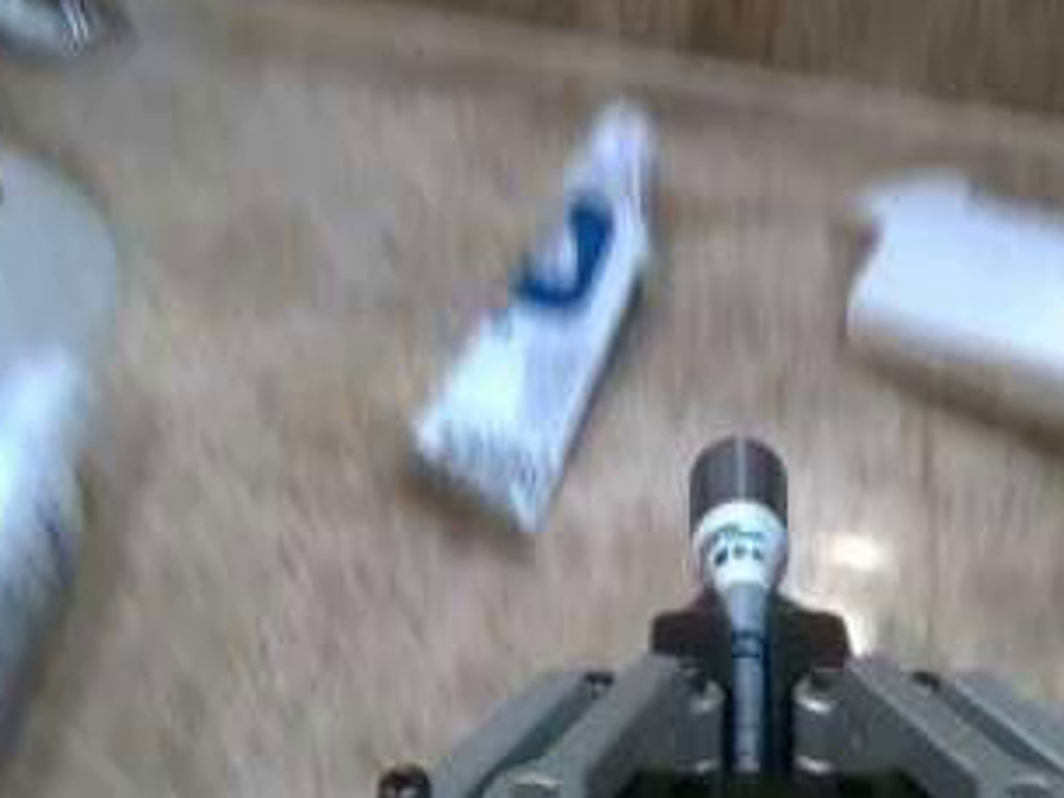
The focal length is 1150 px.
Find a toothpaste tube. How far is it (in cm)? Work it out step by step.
Position in the image: (502, 425)
Endpoints: (467, 490), (647, 185)
Size in pixels = √((647 - 467)² + (490 - 185)²) = 354 px
True size ≈ 11.5 cm
Distance = focal length · true size / size in pixels = 1150 · 11.5 / 354 = 37.4 cm
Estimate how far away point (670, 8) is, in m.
0.50
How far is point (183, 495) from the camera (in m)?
0.34
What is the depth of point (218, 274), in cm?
42.2
